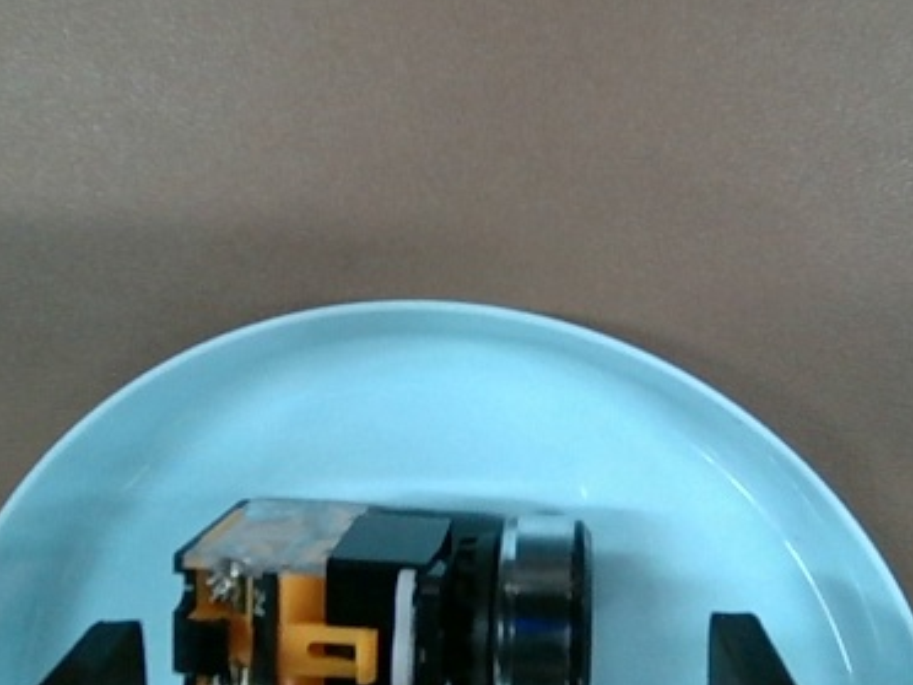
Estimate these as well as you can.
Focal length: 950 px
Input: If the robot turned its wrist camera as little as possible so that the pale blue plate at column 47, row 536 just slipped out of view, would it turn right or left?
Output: Right.
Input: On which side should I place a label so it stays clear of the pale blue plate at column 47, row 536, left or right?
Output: Right.
